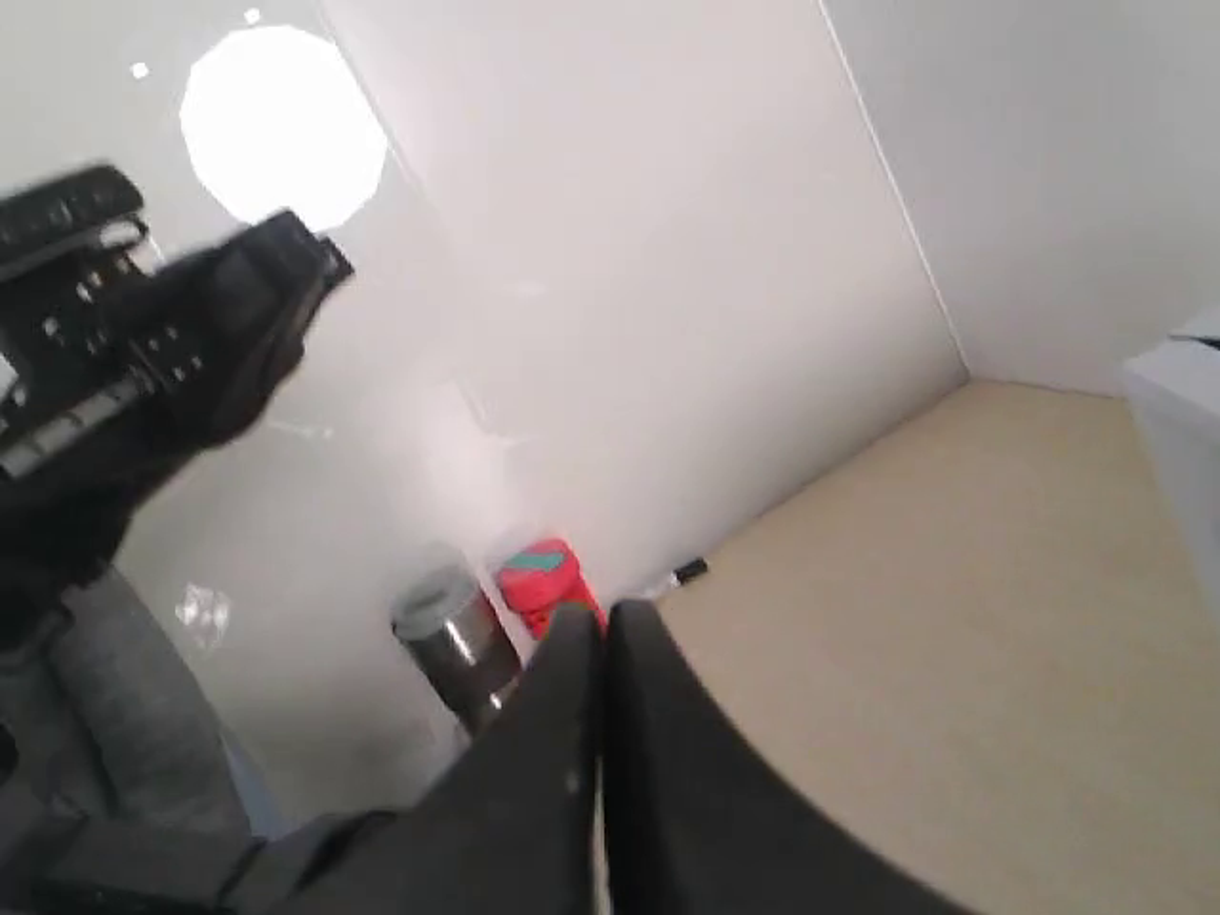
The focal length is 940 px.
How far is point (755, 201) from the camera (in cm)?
102.1
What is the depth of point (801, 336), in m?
1.072
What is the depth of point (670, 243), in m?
0.997
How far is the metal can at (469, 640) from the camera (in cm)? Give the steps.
Physical span ≈ 8.7 cm
Opposite edges: (423, 673), (498, 620)
Apparent span = √((498 - 423)² + (673 - 620)²) = 92 px
Distance = focal length × physical span / apparent span = 940 × 8.7 / 92 = 88.9 cm
